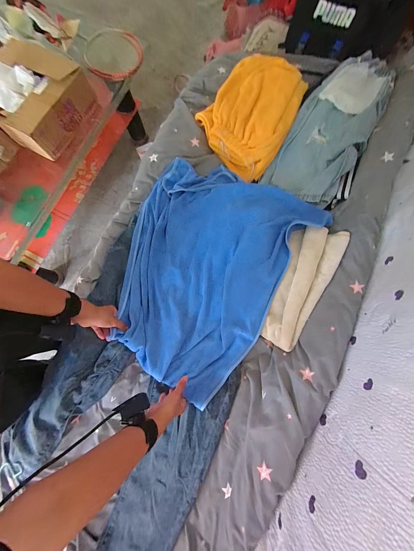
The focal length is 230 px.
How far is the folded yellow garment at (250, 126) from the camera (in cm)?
73.0
